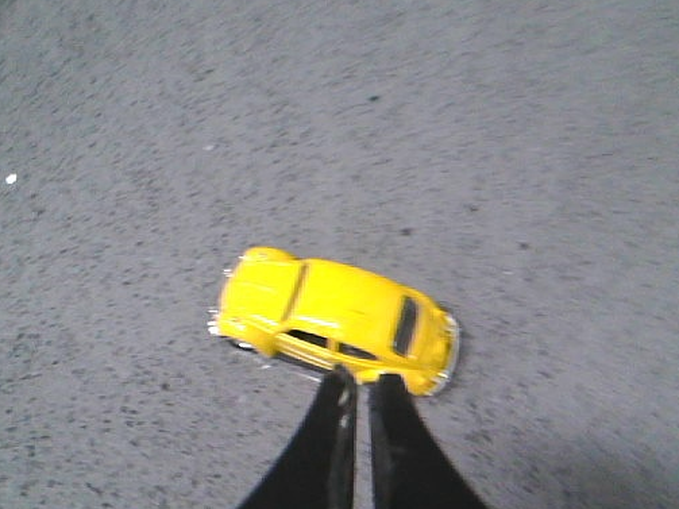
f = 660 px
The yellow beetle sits 27.8 centimeters from the camera.
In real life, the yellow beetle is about 11.0 centimeters long.
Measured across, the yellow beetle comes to 4.6 centimeters.
